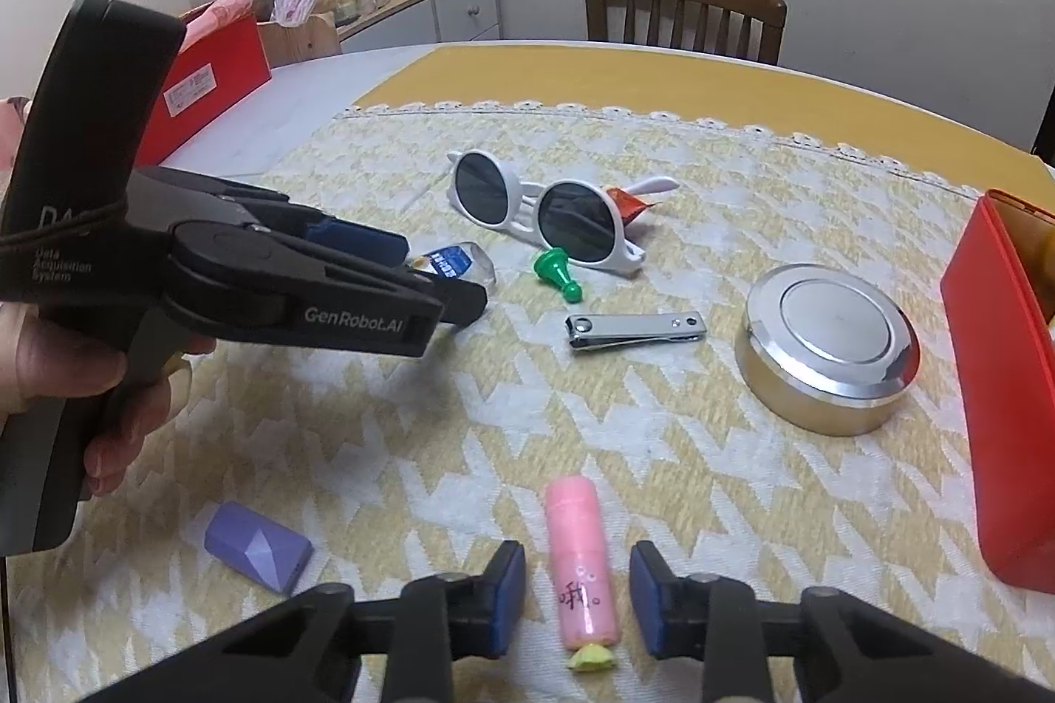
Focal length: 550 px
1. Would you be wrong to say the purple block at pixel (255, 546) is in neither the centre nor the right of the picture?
No.
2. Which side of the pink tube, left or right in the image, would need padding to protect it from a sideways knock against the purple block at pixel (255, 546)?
Left.
